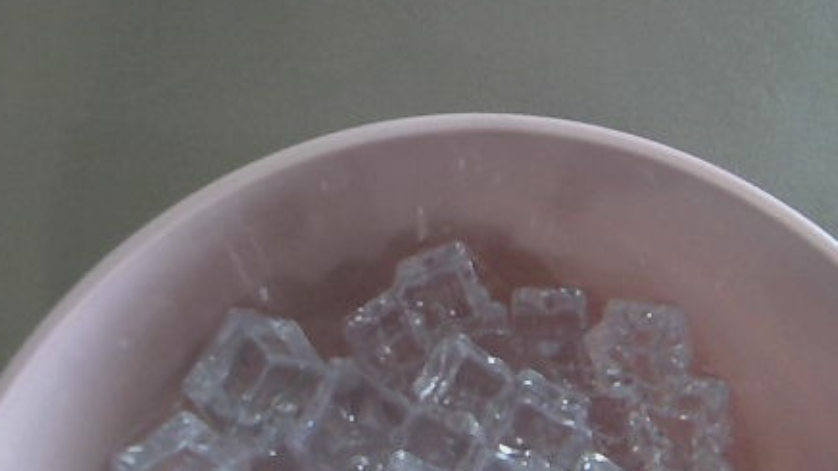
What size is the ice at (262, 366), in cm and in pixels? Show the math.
True size: about 3.1 cm
Edges: (221, 429), (292, 321)
Size in the image = sqrt((292 - 221)^2 + (429 - 321)^2) = 129 px
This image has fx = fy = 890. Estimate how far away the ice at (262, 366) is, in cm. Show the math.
Distance from the camera = focal length * true size / size in the image = 890 * 3.1 / 129 = 21.4 cm
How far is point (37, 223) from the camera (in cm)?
26.0
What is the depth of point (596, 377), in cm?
22.1
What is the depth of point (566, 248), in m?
0.215
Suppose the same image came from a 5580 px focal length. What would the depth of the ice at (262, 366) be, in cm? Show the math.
Distance from the camera = focal length * true size / size in the image = 5580 * 3.1 / 129 = 134.1 cm
